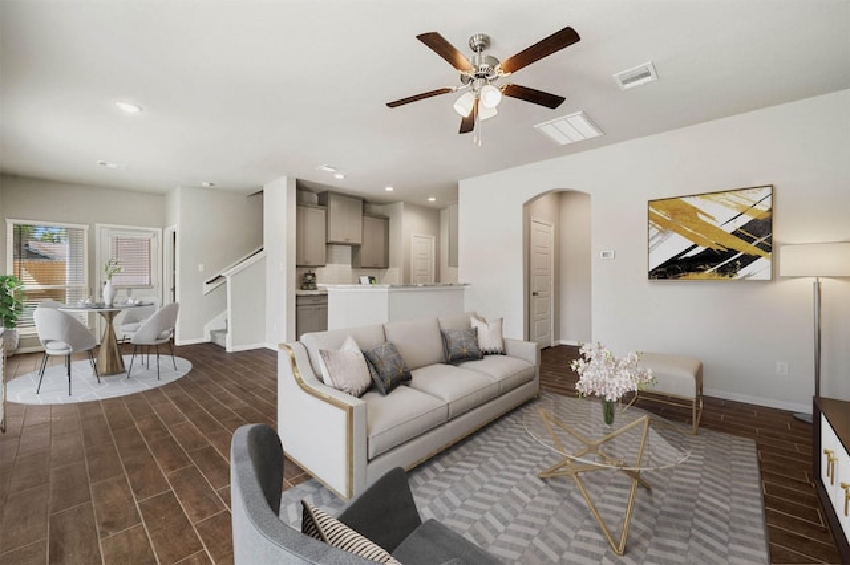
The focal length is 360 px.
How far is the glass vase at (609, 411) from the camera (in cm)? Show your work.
Opposite edges: (608, 400), (608, 426)
True span ~ 14.4 cm
Span in pixels = 426 - 400 = 26 px
Distance = focal length * true span / span in pixels = 360 * 14.4 / 26 = 199.4 cm
